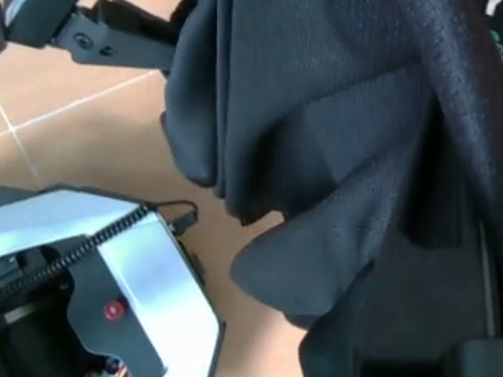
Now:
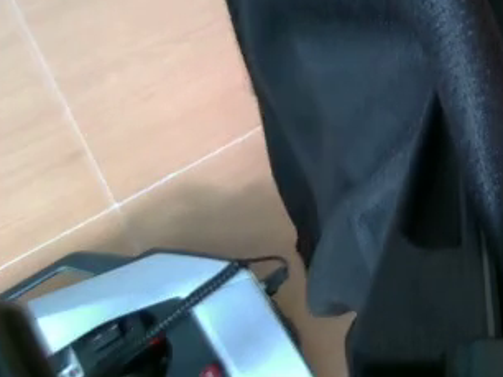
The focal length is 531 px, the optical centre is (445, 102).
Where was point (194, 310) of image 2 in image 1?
[99, 248]
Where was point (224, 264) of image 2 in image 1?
[132, 206]
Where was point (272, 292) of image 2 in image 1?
[179, 233]
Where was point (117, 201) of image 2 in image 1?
[13, 124]
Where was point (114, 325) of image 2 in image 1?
[12, 257]
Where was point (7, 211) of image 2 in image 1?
out of view
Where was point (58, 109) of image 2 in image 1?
out of view
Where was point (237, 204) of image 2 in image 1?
[146, 139]
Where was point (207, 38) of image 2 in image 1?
out of view
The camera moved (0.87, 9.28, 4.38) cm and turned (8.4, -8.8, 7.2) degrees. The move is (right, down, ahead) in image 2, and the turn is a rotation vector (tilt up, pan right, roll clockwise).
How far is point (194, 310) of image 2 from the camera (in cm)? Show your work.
Same point in image 1: (99, 248)
Lens distortion: too large to triangulate
Depth ≈ 81.2 cm
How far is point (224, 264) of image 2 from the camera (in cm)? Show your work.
Same point in image 1: (132, 206)
Lens distortion: small
With the camera's turn undone = (132, 206) rotated by (-8.4, 8.8, -7.2) degrees = (242, 312)
Parallax in y = 312 − 264 = 48 px
Pixels from centre = 312 − 102 = 210 px
Depth = (focal length × move down − pixels from centre × move ahead) / parallax = (531 × 9.28 − 210 × 4.38) / 48 = (4927.68 − 919.8) / 48 = 4007.88 / 48 = 83.5 cm
